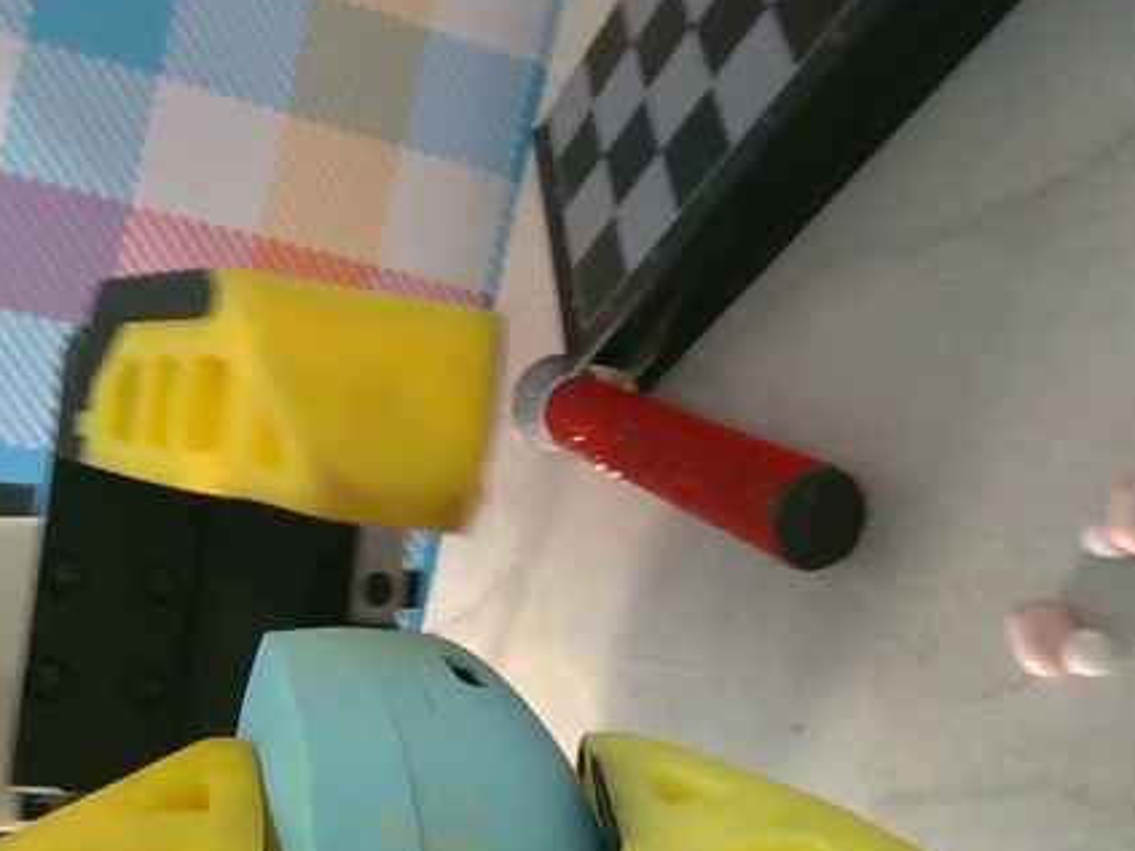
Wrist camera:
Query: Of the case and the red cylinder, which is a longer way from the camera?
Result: The red cylinder
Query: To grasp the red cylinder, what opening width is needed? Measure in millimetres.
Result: 37 mm
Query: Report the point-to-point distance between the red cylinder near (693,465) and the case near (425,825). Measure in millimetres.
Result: 358 mm
